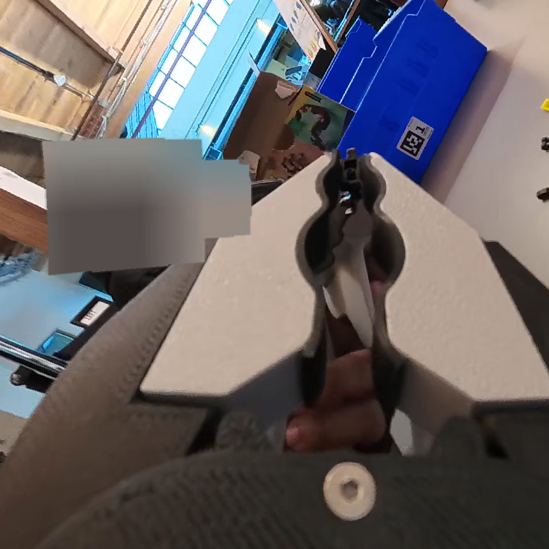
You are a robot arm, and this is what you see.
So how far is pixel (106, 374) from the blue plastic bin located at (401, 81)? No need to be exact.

43 centimetres.

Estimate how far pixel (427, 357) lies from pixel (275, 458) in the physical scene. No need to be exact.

3 centimetres.

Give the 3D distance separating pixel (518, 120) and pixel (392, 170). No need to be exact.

27 centimetres.

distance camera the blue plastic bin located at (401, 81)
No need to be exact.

41 centimetres.

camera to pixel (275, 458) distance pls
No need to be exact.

6 centimetres.

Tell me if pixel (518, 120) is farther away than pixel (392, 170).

Yes.

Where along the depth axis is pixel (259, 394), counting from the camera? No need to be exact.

7 centimetres.

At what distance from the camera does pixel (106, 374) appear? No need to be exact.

8 centimetres.

